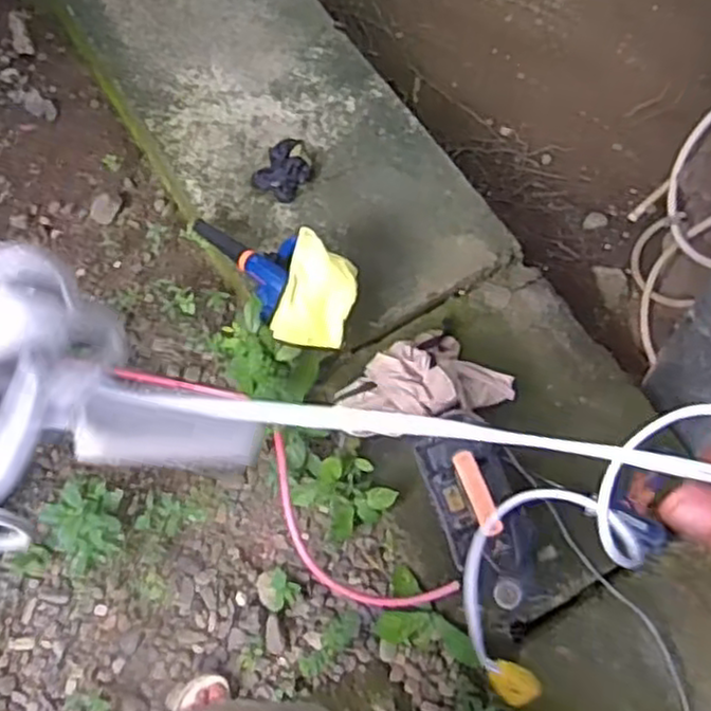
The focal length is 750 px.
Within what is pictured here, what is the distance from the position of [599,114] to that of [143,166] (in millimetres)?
1231

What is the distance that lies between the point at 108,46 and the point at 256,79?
41.5 cm

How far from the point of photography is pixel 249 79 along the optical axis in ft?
6.081

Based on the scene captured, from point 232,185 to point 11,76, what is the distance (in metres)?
0.786

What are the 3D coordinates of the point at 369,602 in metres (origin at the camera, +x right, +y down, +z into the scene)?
(0.024, 0.476, 1.513)

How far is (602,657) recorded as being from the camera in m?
1.468

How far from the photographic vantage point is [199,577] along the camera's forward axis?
1.513m

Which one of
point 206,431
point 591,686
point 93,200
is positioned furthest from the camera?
point 93,200

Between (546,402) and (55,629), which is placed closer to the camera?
(55,629)

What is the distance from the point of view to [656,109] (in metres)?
2.043

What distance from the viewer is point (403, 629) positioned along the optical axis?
4.950 ft

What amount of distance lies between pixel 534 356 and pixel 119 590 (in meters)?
0.974

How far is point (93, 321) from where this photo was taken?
0.294m

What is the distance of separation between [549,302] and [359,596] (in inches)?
28.91

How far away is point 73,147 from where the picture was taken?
188.4 centimetres

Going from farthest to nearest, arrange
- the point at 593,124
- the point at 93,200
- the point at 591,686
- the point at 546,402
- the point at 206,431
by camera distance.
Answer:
the point at 593,124 → the point at 93,200 → the point at 546,402 → the point at 591,686 → the point at 206,431

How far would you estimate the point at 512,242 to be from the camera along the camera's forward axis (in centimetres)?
171.0

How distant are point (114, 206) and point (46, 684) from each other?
1041mm

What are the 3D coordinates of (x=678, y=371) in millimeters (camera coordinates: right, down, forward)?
(653, 26, 1566)

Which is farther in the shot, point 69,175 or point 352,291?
point 69,175

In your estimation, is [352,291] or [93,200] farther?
[93,200]

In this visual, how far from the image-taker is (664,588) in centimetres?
149.7

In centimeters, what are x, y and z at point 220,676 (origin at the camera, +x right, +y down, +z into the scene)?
(-25.3, 58.8, 142.9)
